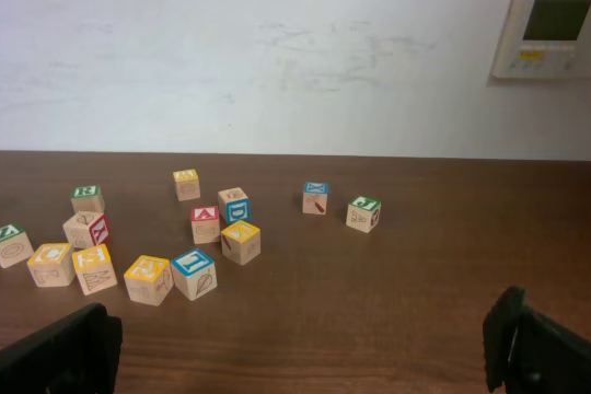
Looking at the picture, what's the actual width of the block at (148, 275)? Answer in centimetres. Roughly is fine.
4
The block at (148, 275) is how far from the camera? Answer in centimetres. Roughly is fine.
31
